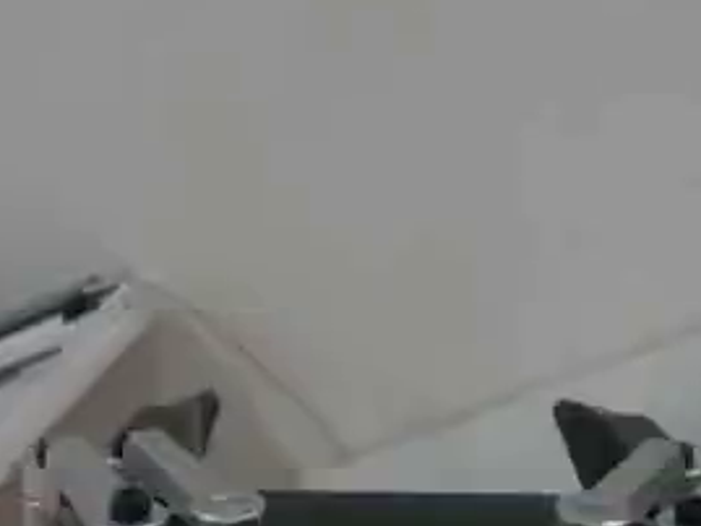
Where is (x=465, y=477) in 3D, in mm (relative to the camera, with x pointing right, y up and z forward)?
(89, -165, 679)

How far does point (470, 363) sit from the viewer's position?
754 mm

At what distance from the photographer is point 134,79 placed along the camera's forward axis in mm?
713

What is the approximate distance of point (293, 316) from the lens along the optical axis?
0.76 meters

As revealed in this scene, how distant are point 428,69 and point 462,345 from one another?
0.24 m

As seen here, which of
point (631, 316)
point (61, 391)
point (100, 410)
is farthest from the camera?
point (100, 410)

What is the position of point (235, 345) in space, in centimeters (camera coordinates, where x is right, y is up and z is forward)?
(-10.3, -7.2, 78.1)

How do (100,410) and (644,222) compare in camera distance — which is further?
(100,410)

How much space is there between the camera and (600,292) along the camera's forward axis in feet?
2.35

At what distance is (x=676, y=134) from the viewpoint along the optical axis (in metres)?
0.67

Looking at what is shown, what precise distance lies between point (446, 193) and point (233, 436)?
0.988ft

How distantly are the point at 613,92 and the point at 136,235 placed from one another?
420mm

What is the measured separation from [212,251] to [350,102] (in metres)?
0.18

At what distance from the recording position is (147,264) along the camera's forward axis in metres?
0.77

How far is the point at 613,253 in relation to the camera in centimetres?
70.5

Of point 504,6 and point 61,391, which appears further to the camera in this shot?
point 504,6

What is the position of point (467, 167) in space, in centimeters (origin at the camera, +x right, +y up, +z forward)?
(9.6, 7.8, 69.8)

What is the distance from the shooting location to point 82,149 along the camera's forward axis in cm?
74.0

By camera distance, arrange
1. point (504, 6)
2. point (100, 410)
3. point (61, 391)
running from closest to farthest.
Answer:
point (61, 391)
point (504, 6)
point (100, 410)

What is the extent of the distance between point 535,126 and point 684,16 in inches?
5.38

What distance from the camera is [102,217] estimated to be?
759mm

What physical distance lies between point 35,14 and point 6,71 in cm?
5.8

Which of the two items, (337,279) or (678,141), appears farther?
(337,279)
